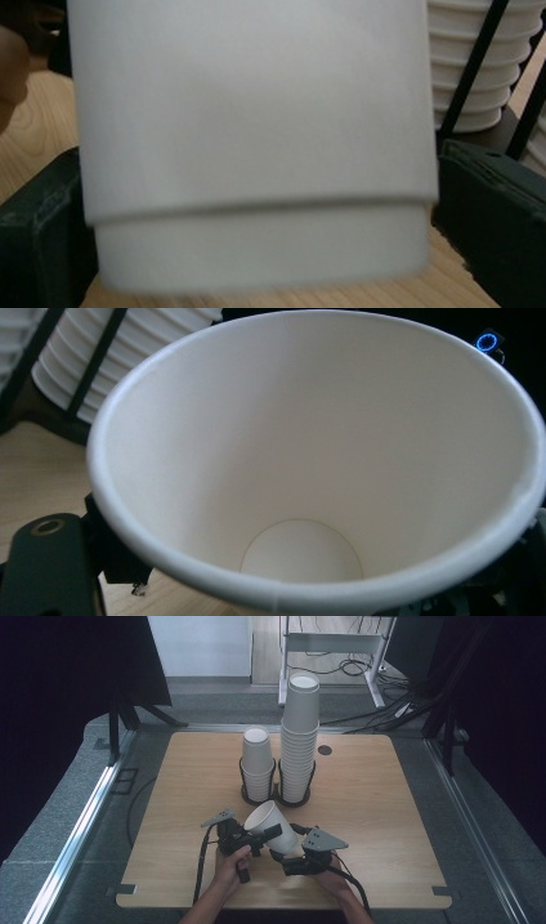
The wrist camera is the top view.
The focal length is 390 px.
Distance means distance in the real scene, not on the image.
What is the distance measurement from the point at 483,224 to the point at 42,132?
25.3cm

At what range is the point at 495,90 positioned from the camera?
23.2 cm

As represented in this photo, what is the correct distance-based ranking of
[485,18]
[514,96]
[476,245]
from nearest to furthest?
1. [476,245]
2. [485,18]
3. [514,96]

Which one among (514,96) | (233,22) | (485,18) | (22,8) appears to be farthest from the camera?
(514,96)

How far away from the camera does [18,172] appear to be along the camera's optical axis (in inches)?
8.33

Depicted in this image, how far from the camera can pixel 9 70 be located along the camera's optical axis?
0.362ft

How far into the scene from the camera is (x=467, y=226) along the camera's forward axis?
0.085 m

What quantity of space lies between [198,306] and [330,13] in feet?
0.439

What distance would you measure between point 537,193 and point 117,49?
80 millimetres

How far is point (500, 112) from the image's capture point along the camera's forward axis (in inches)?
9.95

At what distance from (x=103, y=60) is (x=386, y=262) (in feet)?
0.202

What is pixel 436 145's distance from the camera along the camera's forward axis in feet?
0.788

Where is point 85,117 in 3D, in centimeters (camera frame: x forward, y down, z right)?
(6.3, -0.6, -3.2)

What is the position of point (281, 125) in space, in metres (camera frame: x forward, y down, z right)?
(0.057, -0.004, 0.001)

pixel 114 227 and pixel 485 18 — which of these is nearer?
pixel 114 227

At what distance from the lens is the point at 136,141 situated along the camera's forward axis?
0.067m

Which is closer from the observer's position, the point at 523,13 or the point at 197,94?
the point at 197,94

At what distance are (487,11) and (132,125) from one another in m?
0.198

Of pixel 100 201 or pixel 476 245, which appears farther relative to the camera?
pixel 476 245

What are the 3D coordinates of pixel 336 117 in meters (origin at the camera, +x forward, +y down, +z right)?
(0.059, -0.005, 0.009)

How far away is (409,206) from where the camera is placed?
0.065 metres

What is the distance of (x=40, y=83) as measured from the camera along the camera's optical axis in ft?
0.970
